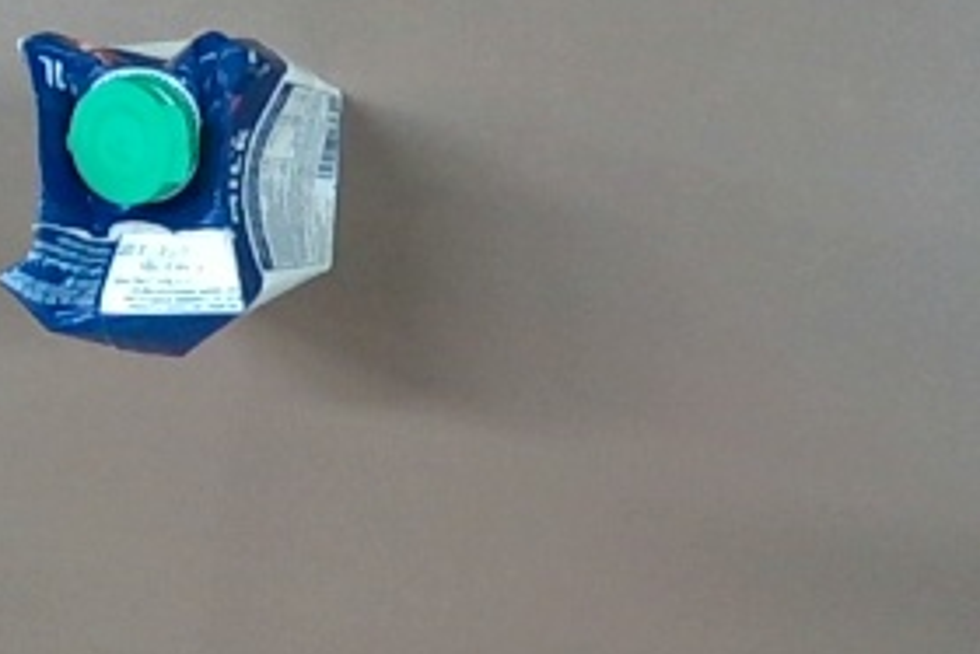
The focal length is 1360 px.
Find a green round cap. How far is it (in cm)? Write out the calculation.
Position in the image: (131, 138)
Edges: (134, 68), (134, 204)
Apparent span = 204 - 68 = 136 px
Real span ≈ 3.3 cm
Distance from the camera = focal length * real span / apparent span = 1360 * 3.3 / 136 = 33.0 cm
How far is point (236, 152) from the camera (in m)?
0.350
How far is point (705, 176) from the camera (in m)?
0.524
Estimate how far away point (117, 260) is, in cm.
34.4
